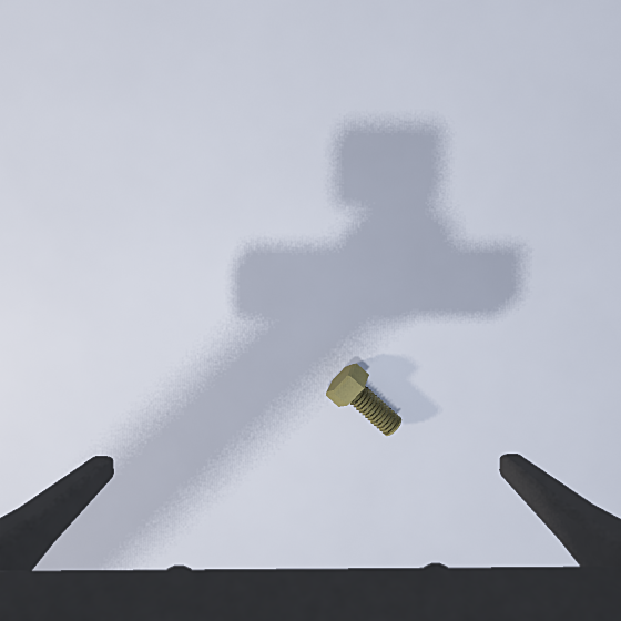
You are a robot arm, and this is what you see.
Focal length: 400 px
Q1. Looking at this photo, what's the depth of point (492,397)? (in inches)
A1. approximately 10.5 in

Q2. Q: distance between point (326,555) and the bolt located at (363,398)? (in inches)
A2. approximately 4.8 in

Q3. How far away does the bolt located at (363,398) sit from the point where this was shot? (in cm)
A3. approximately 24.9 cm

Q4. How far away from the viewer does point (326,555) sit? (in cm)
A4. approximately 28.0 cm

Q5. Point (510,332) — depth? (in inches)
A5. approximately 10.4 in

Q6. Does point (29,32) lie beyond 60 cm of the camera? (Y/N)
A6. N

